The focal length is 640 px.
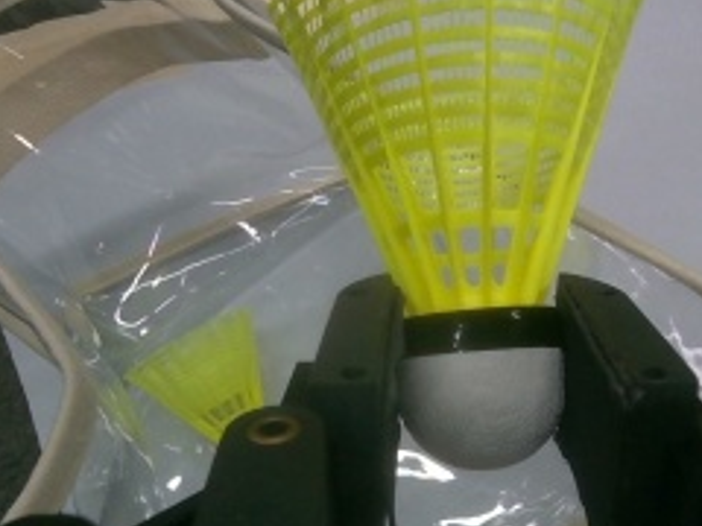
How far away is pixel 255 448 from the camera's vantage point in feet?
0.223

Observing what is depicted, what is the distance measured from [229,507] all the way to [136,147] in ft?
1.227

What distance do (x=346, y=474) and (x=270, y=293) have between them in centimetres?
29.0

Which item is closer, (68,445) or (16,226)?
(68,445)

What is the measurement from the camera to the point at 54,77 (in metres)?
0.290

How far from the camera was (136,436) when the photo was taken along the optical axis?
1.069 feet

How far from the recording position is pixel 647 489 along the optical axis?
7.2 cm

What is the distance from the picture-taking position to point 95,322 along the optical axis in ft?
1.144

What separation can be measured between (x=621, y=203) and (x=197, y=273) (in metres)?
0.263

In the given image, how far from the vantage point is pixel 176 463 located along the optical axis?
12.57 inches

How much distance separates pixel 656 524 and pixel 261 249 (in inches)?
12.36

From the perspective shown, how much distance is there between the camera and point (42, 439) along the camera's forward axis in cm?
33.0

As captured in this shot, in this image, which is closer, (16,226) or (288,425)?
(288,425)

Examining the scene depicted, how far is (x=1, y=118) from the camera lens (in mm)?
281

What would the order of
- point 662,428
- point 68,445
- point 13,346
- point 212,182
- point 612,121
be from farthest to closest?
1. point 612,121
2. point 212,182
3. point 13,346
4. point 68,445
5. point 662,428

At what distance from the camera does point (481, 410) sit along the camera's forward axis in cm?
8.6

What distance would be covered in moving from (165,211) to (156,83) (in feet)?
0.313

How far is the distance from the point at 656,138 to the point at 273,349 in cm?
28.9

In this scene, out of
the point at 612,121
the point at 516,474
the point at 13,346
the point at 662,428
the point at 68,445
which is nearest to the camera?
the point at 662,428

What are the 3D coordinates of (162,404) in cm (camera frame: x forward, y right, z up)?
(31.9, -9.2, -7.0)

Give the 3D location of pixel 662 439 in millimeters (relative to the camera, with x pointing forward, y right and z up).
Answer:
(70, 36, -21)

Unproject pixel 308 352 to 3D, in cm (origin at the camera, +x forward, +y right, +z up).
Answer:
(34.7, -2.2, -4.9)

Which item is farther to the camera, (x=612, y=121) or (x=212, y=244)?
(x=612, y=121)
